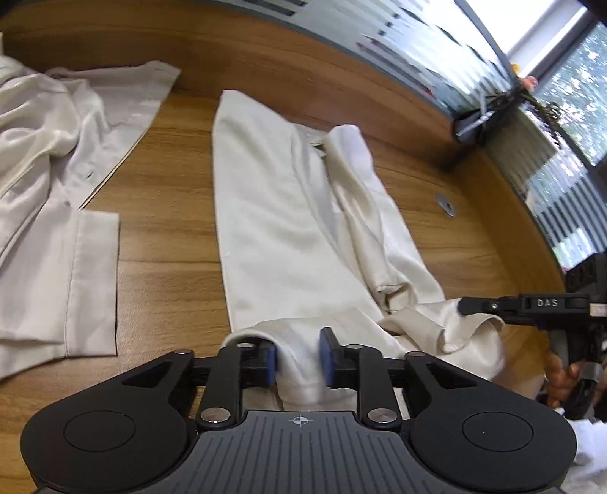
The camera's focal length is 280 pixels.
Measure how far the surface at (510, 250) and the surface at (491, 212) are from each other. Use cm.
approx. 10.8 cm
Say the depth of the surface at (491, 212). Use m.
approx. 0.599 m
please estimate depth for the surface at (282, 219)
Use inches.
approx. 10.0 in
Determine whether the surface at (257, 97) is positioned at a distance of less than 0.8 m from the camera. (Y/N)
Y
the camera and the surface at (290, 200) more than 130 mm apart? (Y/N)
Y
